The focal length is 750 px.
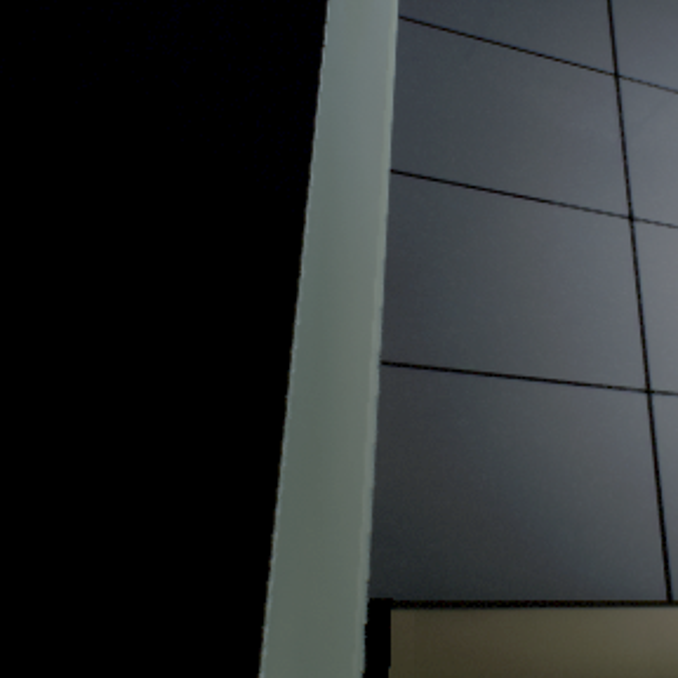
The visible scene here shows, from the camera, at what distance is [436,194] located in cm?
183

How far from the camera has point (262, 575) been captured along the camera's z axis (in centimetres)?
69

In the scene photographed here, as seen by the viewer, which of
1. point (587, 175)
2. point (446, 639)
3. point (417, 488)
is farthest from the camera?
point (587, 175)

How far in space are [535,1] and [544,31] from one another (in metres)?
0.11

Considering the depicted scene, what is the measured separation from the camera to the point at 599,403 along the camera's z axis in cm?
173

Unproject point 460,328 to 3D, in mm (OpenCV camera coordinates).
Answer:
(287, -28, 1724)

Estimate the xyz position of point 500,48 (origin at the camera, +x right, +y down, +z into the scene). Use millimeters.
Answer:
(456, -823, 2019)

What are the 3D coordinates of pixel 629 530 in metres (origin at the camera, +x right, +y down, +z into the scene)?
(0.66, 0.43, 1.65)

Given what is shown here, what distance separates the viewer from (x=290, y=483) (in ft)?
2.29

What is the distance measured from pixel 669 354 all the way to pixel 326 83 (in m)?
1.34

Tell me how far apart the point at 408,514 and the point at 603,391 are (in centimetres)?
57

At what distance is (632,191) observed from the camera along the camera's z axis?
1.96 m

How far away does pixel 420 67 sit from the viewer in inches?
76.3

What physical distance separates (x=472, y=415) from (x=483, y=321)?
9.0 inches

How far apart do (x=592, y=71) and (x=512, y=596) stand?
146cm

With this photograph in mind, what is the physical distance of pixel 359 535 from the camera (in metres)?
0.69

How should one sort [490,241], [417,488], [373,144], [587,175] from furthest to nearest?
1. [587,175]
2. [490,241]
3. [417,488]
4. [373,144]

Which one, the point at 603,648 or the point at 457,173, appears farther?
the point at 457,173

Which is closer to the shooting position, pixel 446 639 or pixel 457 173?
pixel 446 639

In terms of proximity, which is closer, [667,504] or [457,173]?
[667,504]

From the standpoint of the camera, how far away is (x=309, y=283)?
2.50 feet

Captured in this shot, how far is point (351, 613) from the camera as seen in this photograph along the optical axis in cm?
67

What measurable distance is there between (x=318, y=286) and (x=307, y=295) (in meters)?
0.02
